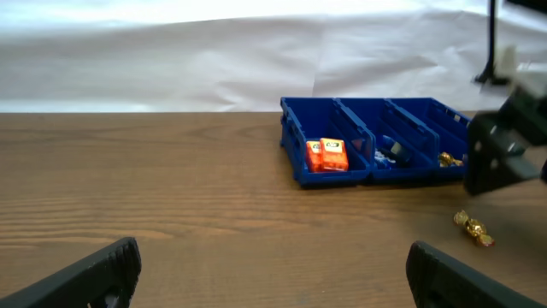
How far in the gripper's pointing direction does the blue-wrapped candy near (388,152) lie beyond the fingertips?
Ignoring sideways offset, the blue-wrapped candy near (388,152) is ahead of the fingertips along the tool axis by 353 mm.

L/R offset to the blue-wrapped candy near (388,152) from the tips?
Seen from the wrist camera, the blue-wrapped candy near (388,152) is offset from the fingertips by 179 mm right.

